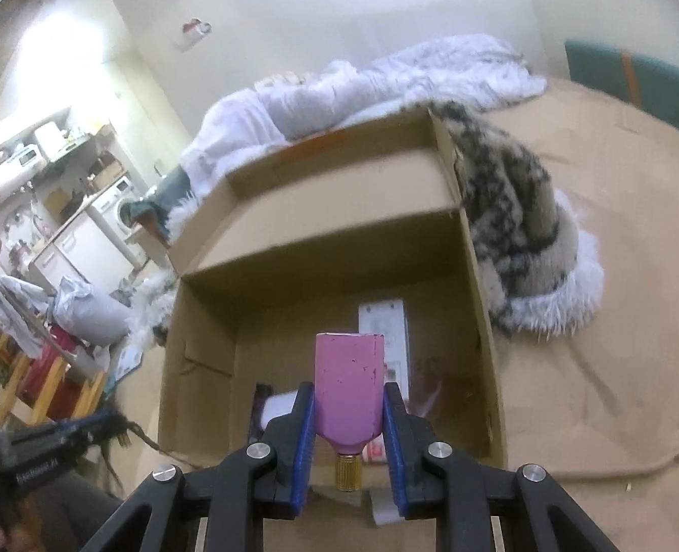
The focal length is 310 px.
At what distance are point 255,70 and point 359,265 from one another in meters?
1.602

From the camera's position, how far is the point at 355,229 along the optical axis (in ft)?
0.783

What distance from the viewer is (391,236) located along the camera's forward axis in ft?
0.794

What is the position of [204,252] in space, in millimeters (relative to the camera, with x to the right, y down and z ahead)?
(-149, -29, 323)

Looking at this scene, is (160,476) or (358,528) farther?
(358,528)

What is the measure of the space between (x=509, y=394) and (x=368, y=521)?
16.6cm

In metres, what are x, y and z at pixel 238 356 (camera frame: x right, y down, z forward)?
(-0.122, 0.095, 0.351)

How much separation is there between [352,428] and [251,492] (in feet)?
0.171

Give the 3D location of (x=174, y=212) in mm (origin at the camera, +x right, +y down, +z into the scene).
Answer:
(-233, -96, 390)

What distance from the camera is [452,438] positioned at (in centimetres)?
21.8

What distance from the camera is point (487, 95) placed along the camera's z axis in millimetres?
814

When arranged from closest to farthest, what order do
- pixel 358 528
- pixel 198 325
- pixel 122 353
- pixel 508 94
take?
pixel 358 528
pixel 198 325
pixel 508 94
pixel 122 353

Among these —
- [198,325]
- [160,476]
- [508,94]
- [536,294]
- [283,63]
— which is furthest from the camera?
[283,63]

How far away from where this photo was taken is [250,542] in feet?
0.140

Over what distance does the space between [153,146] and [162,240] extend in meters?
3.062

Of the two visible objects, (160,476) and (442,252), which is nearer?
(160,476)

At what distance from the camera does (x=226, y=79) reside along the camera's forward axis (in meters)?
1.372

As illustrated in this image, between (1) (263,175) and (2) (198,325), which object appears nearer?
(2) (198,325)

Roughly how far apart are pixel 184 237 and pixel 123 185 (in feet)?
9.786

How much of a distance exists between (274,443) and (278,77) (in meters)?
1.630

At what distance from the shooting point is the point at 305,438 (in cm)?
8.3

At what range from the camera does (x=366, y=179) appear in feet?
1.005

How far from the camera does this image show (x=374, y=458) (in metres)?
0.221
